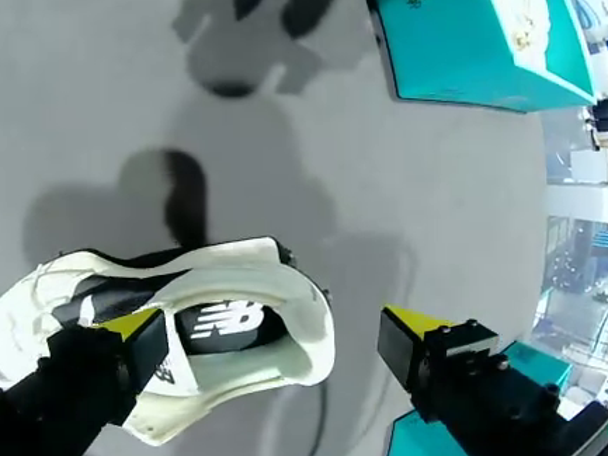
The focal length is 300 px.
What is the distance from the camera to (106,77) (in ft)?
0.592

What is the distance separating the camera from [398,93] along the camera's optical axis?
26.9 centimetres

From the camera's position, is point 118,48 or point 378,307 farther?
point 378,307

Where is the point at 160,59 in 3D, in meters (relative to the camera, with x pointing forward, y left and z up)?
(0.194, 0.115, 0.137)

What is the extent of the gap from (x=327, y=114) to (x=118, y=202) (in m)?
0.192

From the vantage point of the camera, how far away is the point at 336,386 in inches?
11.58

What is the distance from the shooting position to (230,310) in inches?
7.81

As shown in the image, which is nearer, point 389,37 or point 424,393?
point 424,393

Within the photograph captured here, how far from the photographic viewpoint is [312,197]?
25.4 centimetres

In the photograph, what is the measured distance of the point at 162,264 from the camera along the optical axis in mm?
220

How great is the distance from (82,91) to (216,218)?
161mm

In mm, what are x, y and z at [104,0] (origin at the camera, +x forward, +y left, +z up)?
(163, 175, 204)

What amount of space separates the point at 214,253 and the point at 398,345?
173 mm

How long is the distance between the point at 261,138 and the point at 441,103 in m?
0.212

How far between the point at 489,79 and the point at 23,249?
0.420 metres

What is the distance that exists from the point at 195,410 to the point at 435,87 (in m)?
0.310

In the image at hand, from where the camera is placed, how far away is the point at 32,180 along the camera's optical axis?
0.556 feet

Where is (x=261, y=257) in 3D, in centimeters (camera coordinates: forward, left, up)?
(24.2, 3.4, -2.4)

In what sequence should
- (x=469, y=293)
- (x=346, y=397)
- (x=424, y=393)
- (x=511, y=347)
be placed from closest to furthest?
(x=424, y=393)
(x=346, y=397)
(x=469, y=293)
(x=511, y=347)

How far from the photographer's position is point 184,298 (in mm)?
147

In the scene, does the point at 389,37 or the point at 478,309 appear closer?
the point at 389,37

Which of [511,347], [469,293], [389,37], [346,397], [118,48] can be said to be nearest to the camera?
[118,48]

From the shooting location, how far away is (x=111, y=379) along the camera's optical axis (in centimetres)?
6.3
